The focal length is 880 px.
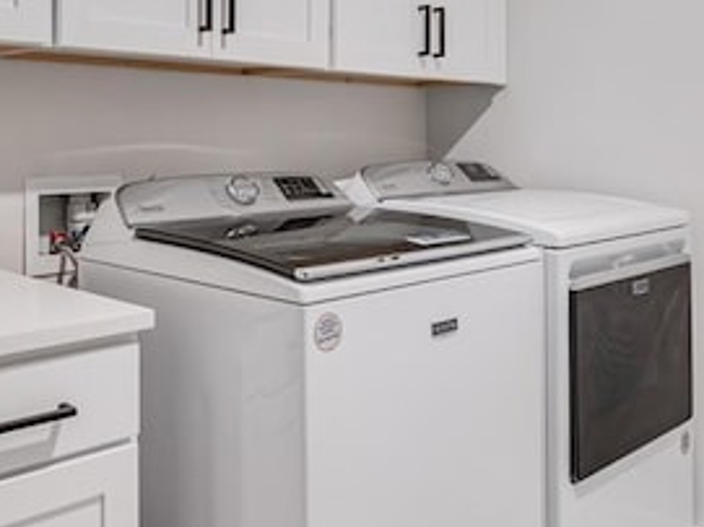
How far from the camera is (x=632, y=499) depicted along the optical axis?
216cm

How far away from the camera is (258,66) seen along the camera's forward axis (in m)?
1.98

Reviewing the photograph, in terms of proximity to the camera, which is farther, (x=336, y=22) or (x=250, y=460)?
(x=336, y=22)

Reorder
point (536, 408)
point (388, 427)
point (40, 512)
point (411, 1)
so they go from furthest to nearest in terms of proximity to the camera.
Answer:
1. point (411, 1)
2. point (536, 408)
3. point (388, 427)
4. point (40, 512)

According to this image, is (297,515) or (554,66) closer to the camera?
(297,515)

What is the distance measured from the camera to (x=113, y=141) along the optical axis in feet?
6.52

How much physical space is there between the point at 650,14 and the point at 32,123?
163 centimetres

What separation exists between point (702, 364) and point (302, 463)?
1413 millimetres

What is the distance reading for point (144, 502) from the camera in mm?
1724

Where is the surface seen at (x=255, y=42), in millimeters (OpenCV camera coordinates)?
(-211, -486, 1874)

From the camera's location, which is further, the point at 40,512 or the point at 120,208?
the point at 120,208

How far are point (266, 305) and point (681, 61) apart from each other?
148cm

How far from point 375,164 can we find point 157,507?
122 centimetres

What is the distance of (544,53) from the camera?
8.53ft

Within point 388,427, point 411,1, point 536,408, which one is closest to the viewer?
point 388,427

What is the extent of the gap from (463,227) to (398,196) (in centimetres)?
44

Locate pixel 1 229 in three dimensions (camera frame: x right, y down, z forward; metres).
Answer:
(-0.74, -0.07, 1.80)

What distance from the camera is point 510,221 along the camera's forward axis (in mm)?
1933

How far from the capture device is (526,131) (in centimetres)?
268

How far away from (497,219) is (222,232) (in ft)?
2.03

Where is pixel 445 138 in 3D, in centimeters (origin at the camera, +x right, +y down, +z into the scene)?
(30, -41, 288)

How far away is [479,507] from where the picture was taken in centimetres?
174

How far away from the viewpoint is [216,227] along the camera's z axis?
1.77 m
